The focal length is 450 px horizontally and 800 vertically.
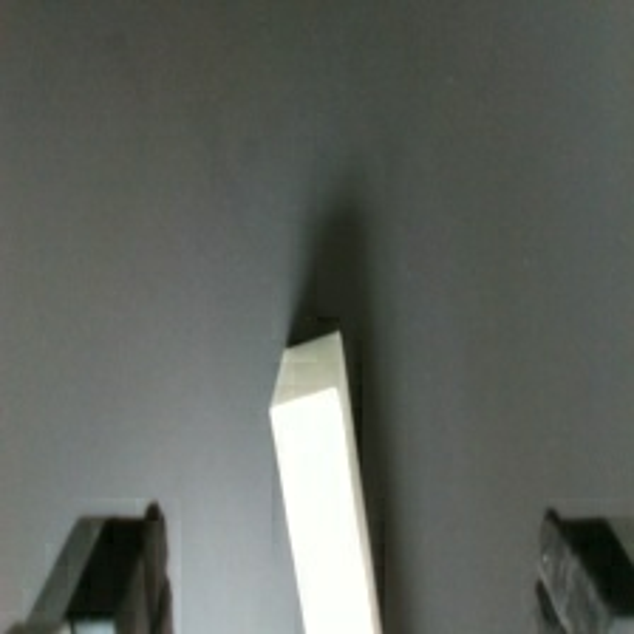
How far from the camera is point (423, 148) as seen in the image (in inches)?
5.78

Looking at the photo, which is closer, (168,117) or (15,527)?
(168,117)

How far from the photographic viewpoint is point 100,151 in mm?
154

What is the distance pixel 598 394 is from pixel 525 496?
32mm

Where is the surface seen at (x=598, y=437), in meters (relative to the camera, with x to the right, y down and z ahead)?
(0.098, 0.025, 0.158)

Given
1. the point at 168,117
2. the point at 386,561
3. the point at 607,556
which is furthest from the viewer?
the point at 386,561

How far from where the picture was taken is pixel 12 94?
0.153 meters

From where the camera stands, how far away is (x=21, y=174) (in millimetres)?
158

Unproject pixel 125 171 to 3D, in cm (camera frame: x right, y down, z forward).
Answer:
(-6.7, -2.7, 15.5)

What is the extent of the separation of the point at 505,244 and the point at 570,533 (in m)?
0.083

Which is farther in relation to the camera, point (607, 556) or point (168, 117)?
point (168, 117)

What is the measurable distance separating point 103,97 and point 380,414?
114 mm

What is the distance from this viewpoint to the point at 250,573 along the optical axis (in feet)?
0.579

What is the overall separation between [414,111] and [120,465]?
0.431 feet

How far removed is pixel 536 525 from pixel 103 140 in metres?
0.172

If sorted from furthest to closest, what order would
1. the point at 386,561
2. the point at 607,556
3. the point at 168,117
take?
the point at 386,561
the point at 168,117
the point at 607,556

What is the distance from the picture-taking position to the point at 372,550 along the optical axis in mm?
171

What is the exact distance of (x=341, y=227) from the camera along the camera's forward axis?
15.3cm

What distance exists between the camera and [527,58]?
0.140 m

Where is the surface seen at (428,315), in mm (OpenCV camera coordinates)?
(37, 1, 155)

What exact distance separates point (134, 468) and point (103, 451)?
0.041 feet

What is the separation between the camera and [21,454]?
6.90 inches
